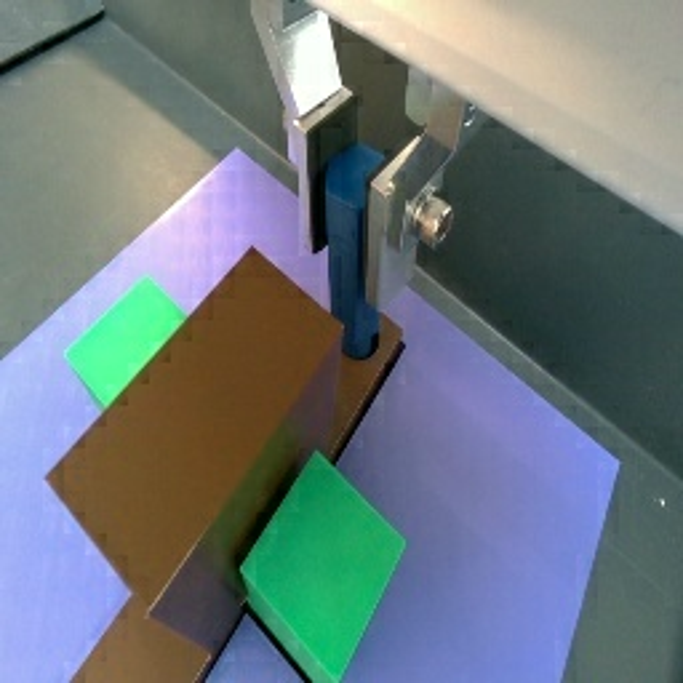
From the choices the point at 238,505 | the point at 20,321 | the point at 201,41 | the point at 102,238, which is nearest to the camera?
the point at 238,505

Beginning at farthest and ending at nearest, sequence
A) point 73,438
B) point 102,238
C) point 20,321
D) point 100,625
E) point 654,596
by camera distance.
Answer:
point 102,238 → point 20,321 → point 654,596 → point 73,438 → point 100,625

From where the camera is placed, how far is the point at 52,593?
141mm

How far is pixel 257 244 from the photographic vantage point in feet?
0.702

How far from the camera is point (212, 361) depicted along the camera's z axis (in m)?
0.094

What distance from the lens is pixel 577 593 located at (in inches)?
6.18

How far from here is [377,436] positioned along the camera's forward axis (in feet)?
0.578

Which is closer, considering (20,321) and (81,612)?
(81,612)

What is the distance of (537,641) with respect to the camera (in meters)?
0.149

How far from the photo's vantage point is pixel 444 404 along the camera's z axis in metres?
0.185

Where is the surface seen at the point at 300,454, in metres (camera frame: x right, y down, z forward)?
(-0.009, 0.023, 0.115)

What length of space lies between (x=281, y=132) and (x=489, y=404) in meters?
0.214

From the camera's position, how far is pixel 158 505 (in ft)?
0.264

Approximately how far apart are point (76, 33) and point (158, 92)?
9.9cm

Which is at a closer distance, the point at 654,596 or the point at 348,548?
the point at 348,548

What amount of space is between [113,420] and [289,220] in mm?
151

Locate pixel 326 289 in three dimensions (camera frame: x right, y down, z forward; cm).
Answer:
(-0.3, -1.9, 20.4)

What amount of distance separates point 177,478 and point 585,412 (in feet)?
0.829

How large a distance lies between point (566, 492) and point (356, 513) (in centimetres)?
11.4

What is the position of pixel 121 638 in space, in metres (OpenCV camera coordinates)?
(-0.067, 0.070, 0.130)

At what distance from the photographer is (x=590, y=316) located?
23.7 centimetres

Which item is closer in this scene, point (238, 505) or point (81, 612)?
point (238, 505)
